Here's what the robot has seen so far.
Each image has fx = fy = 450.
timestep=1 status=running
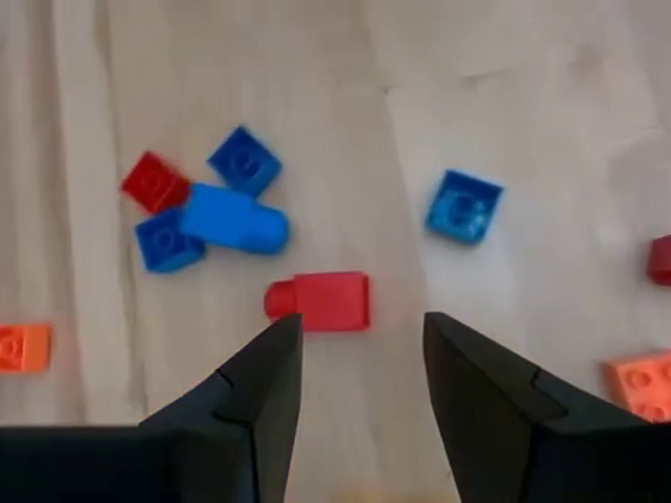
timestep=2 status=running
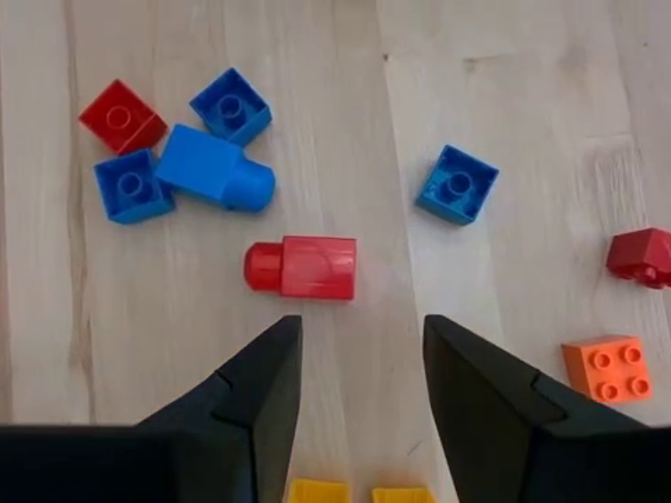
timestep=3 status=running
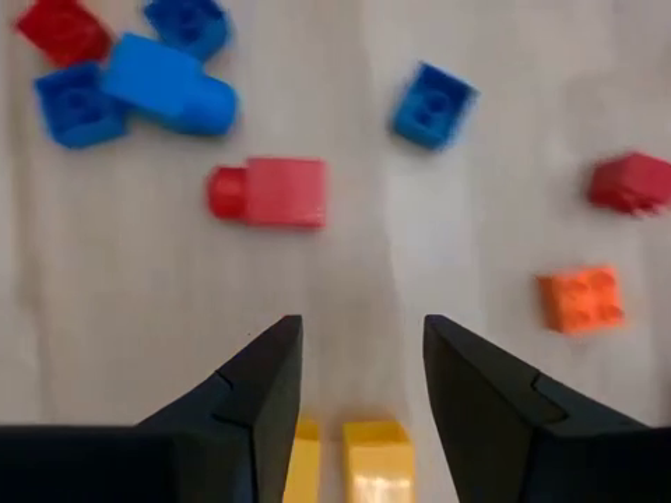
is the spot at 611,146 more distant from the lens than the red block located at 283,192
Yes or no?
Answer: yes
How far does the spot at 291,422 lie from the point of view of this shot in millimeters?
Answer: 86
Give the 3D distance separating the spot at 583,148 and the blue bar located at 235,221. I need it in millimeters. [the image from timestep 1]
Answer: 199
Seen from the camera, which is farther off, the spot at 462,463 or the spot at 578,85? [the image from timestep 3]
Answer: spot at 578,85
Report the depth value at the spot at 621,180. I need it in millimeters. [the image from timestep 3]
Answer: 227
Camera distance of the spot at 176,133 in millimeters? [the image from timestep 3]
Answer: 239
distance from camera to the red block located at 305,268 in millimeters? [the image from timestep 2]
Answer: 229
